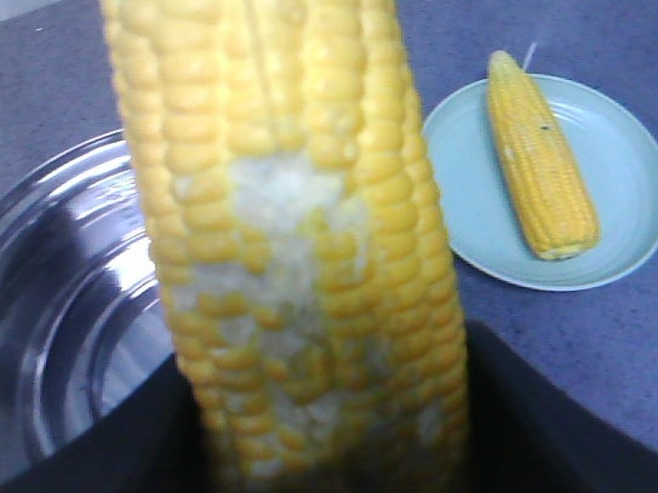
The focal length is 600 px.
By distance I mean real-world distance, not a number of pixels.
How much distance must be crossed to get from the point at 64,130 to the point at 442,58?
1.102ft

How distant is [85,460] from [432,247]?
0.06m

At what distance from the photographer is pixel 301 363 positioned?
0.09m

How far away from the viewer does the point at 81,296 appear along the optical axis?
383 millimetres

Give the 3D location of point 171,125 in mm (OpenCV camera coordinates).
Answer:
(-22, -17, 84)

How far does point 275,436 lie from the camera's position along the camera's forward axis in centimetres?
9.6

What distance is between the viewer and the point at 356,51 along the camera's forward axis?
0.09 metres

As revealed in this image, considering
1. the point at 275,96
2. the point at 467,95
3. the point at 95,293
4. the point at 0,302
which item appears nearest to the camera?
the point at 275,96

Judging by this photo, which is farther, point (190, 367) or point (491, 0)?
point (491, 0)

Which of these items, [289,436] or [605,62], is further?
[605,62]

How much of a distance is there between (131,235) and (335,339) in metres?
0.32

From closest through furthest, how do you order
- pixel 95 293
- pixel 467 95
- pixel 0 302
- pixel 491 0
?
pixel 0 302, pixel 95 293, pixel 467 95, pixel 491 0

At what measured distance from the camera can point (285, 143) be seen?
8.4 cm

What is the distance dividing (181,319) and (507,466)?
0.06m

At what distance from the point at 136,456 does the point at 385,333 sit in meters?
0.04

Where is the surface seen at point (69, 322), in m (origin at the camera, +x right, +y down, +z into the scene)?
(-0.161, 0.047, 0.378)

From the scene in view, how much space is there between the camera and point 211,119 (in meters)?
0.08

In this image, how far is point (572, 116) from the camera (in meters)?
0.49

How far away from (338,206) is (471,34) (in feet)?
1.67

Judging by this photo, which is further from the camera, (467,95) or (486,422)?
(467,95)

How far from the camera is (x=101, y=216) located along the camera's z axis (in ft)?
1.19

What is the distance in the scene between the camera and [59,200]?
339 millimetres

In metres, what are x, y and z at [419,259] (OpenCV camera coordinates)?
(0.014, 0.002, 0.094)
